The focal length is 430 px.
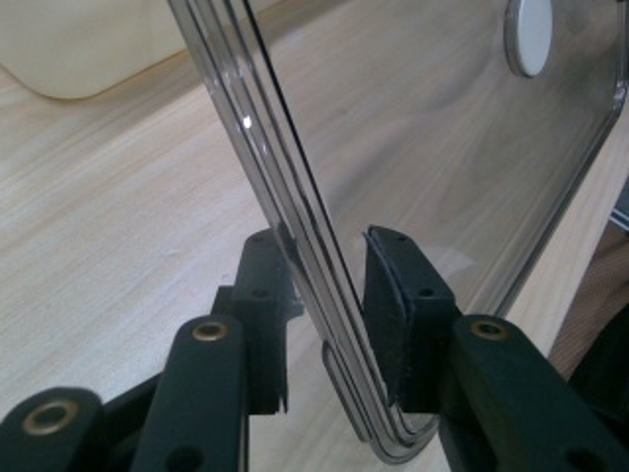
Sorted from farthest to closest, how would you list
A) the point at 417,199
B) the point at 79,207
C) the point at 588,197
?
the point at 588,197 > the point at 417,199 > the point at 79,207

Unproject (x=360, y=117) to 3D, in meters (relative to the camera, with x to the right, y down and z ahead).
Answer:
(0.026, -0.068, 0.245)

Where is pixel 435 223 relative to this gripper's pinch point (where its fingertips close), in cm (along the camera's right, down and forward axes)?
(5.9, -1.4, 10.6)

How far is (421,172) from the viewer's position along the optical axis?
0.236 meters

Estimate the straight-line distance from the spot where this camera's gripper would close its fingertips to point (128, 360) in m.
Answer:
0.087

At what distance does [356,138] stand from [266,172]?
0.167 metres

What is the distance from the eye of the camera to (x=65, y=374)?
143 millimetres

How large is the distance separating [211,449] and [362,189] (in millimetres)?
181

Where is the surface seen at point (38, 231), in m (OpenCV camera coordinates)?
(-0.113, -0.002, 0.166)

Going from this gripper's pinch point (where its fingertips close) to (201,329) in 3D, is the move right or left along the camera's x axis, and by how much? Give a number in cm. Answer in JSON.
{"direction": "left", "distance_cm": 2.1}

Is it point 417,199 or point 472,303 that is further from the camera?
point 417,199

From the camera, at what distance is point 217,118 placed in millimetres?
220

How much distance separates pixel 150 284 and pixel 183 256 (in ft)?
0.059

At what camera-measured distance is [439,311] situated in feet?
0.258

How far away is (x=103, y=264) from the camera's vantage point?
166 millimetres

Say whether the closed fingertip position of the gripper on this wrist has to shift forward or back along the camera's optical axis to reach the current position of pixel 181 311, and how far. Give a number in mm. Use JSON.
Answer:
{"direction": "forward", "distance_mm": 51}

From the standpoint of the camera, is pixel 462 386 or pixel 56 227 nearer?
pixel 462 386

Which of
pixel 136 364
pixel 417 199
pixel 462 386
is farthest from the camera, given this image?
pixel 417 199

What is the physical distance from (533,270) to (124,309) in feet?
0.624

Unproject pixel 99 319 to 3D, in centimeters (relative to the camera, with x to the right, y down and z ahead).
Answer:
(-8.1, 3.2, 15.5)

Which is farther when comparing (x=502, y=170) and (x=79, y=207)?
(x=502, y=170)

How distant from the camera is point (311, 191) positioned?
0.268 feet

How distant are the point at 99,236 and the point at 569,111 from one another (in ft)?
0.983

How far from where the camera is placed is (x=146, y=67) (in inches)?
8.68

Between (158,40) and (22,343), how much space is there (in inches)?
6.18

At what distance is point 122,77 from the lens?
21.1 centimetres

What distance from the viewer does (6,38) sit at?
171mm
